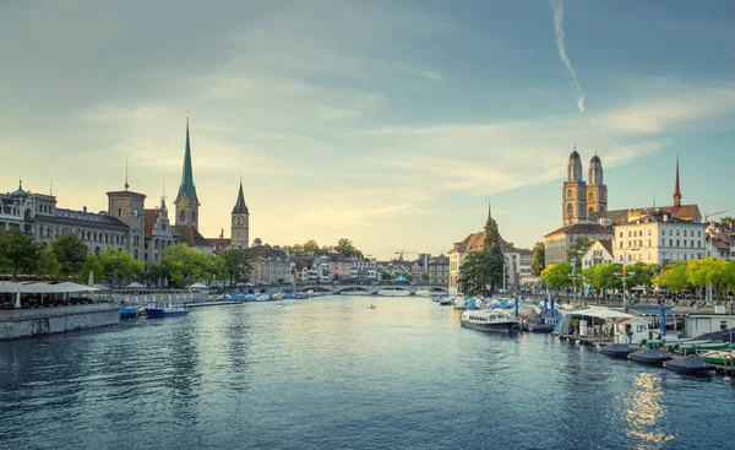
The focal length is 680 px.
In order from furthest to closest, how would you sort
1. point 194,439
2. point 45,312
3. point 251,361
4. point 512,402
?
point 45,312
point 251,361
point 512,402
point 194,439

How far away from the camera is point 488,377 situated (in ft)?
152

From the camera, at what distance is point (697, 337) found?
56.1 metres

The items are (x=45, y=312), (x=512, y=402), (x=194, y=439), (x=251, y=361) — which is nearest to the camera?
(x=194, y=439)

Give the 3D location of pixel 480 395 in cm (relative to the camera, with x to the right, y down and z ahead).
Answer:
(672, 1010, 4016)

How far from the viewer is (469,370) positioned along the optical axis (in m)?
49.0

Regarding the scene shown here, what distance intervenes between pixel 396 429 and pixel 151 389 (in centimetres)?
1649

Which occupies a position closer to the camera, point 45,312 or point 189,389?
point 189,389

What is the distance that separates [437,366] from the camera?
168 feet

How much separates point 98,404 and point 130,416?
11.1ft

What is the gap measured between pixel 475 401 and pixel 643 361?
63.8 ft

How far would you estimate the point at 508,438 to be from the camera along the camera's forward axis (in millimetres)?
31219

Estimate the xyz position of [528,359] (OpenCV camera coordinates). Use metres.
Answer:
(13.01, 10.88, 54.69)

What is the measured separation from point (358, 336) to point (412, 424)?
40190 mm

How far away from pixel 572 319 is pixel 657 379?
26.1 metres

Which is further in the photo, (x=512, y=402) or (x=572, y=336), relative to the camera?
(x=572, y=336)

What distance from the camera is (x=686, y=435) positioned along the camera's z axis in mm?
31406

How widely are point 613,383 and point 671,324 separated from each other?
3060cm

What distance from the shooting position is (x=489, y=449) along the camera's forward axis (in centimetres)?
2948

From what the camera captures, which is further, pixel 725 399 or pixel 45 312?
pixel 45 312

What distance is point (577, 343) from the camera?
6444 centimetres

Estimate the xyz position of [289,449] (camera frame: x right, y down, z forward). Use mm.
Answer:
(-3337, 9617, 29047)

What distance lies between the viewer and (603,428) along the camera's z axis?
32.9 m
